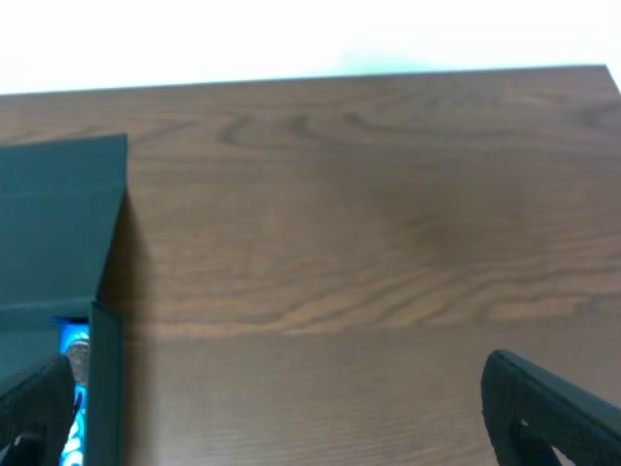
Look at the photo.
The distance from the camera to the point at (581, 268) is 20.1 inches.
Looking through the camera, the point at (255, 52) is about 21.8 inches away.
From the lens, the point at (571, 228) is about 20.9 inches away.
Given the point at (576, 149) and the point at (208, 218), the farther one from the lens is the point at (576, 149).
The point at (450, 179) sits 21.4 inches from the camera.
